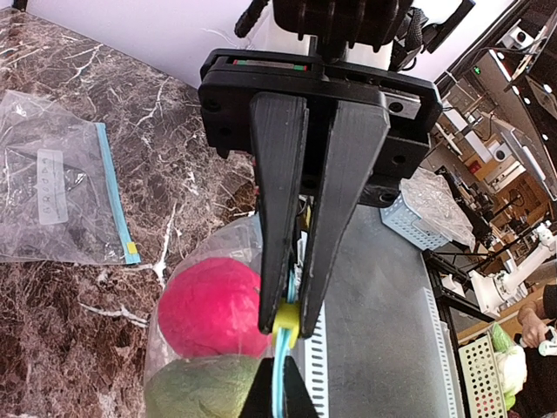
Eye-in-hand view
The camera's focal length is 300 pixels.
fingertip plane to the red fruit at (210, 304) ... 5.9 centimeters
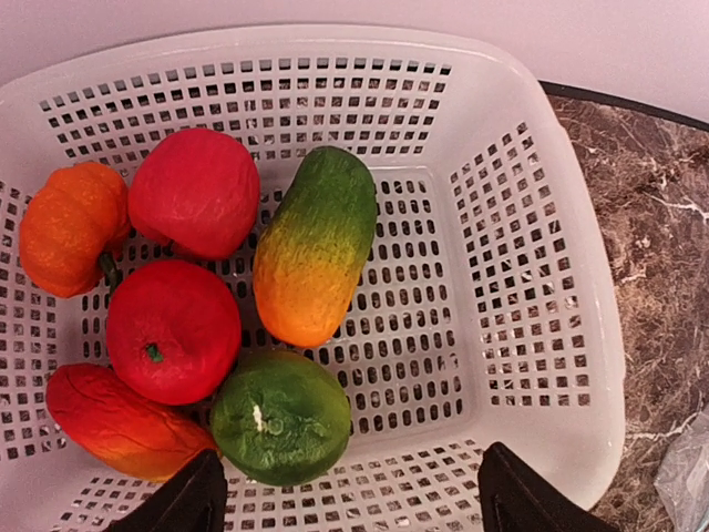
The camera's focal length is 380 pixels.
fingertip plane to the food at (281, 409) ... 6.4 centimeters
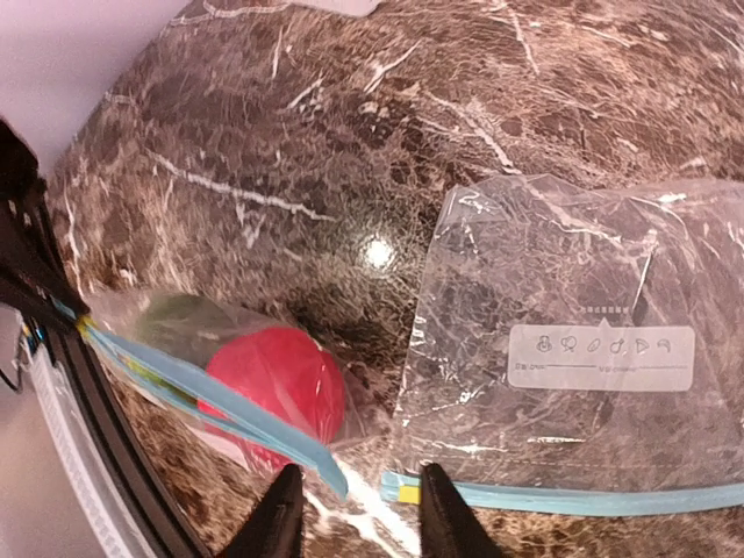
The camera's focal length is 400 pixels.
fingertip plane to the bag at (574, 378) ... 8.4 centimeters
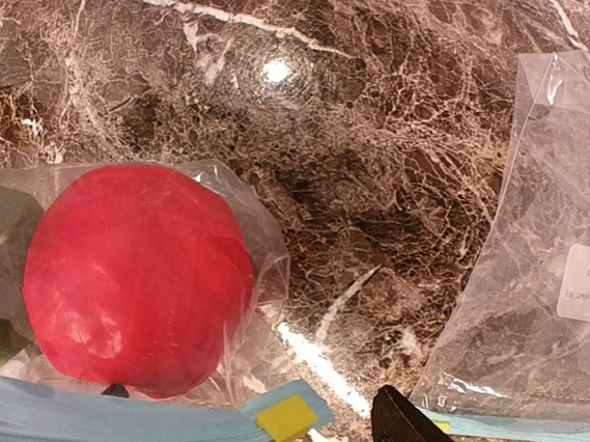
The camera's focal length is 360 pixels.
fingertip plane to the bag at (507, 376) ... 2.3 centimeters
